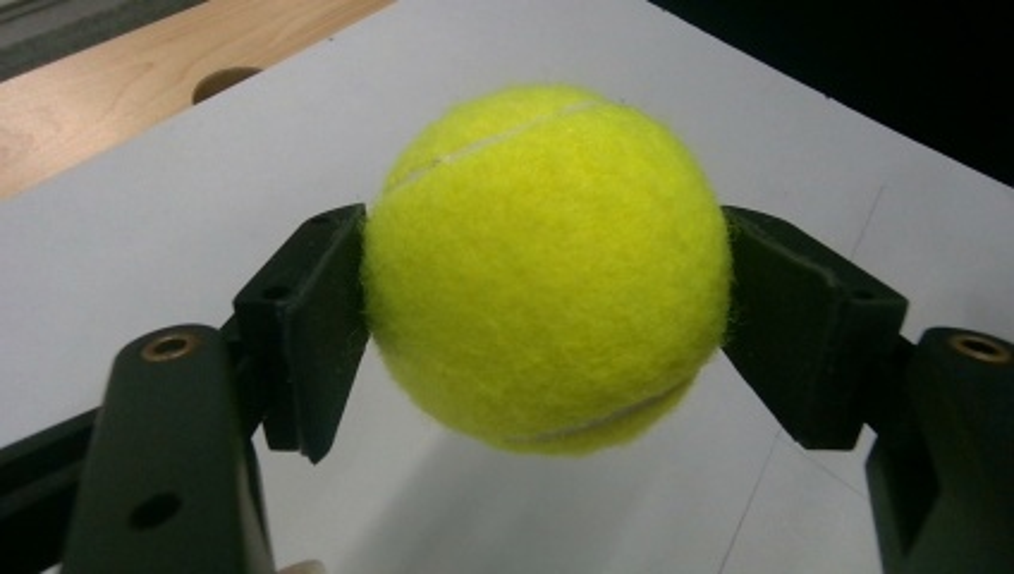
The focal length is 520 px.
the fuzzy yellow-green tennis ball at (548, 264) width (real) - 6.8 centimeters
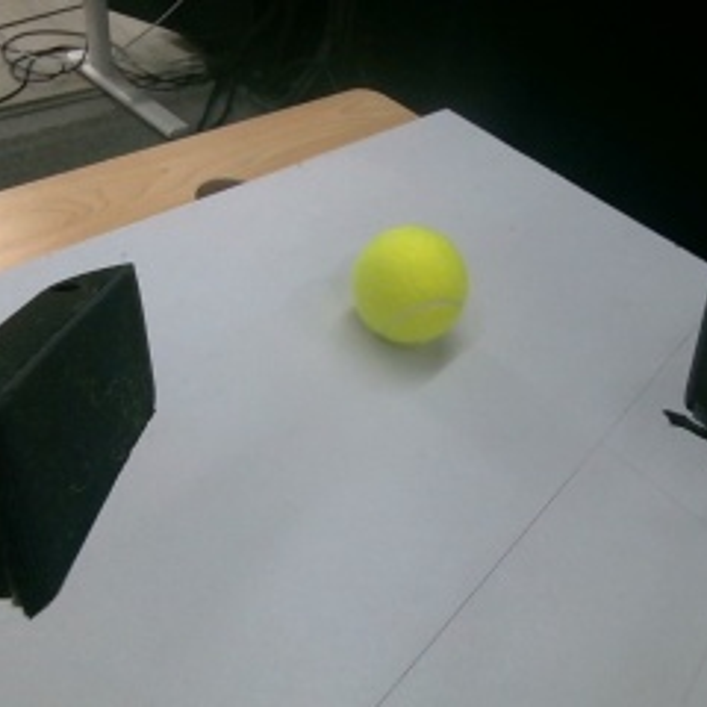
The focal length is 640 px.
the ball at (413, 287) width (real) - 6.3 centimeters
